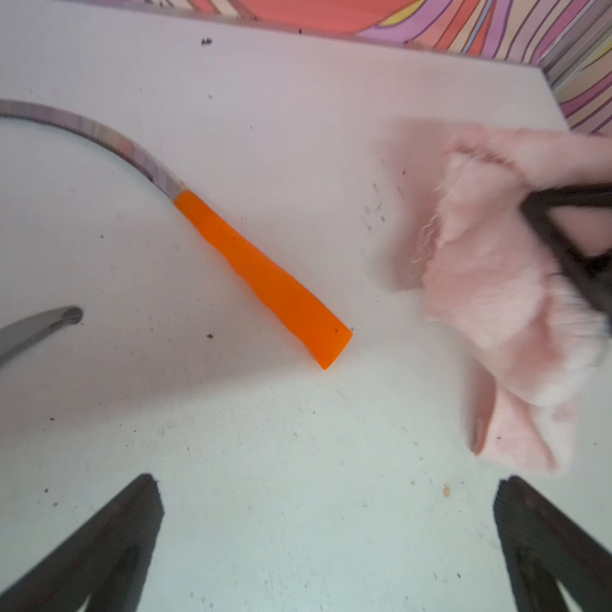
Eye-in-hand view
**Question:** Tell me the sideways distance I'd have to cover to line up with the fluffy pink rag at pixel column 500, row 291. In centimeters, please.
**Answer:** For the fluffy pink rag at pixel column 500, row 291: 10.2 cm right.

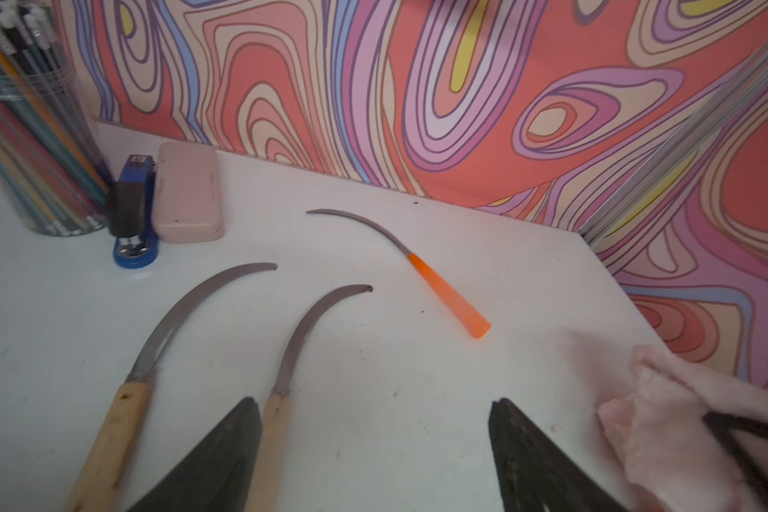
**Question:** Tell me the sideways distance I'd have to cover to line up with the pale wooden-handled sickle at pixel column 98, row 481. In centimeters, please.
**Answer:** For the pale wooden-handled sickle at pixel column 98, row 481: 17.3 cm left.

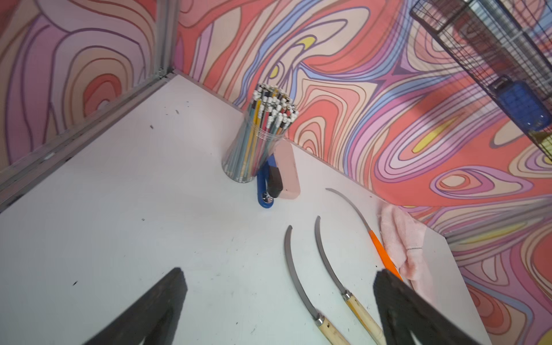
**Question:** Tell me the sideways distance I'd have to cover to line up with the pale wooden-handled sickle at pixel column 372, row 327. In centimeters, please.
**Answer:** For the pale wooden-handled sickle at pixel column 372, row 327: 19.1 cm right.

